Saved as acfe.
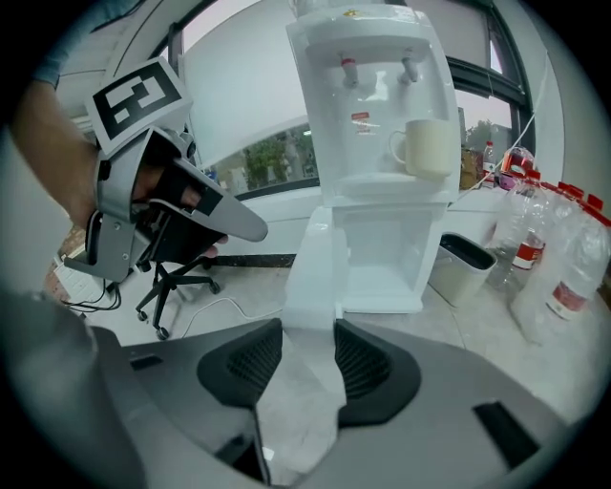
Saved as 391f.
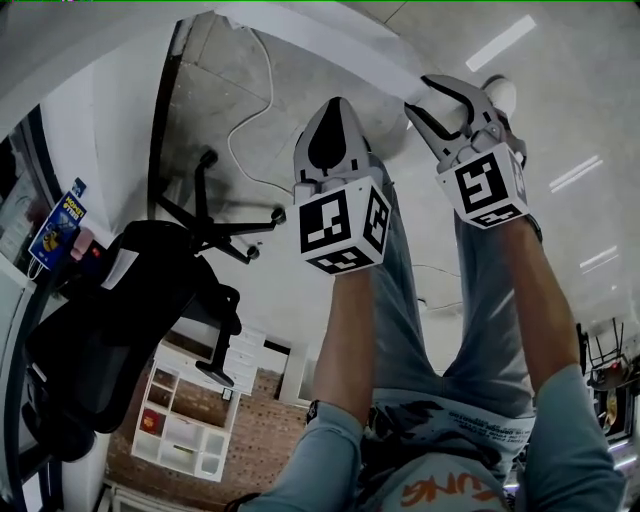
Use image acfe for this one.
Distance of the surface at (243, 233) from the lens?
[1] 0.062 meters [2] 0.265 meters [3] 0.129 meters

[3]

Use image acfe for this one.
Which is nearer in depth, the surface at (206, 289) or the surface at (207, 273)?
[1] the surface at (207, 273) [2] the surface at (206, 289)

[2]

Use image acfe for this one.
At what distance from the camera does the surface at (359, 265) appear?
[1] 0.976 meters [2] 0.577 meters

[2]

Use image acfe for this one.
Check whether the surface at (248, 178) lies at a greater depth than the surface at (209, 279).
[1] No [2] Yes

[2]

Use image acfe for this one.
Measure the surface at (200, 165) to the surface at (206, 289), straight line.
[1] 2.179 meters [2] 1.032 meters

[2]

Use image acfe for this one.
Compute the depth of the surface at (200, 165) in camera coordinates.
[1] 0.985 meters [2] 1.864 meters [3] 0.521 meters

[1]

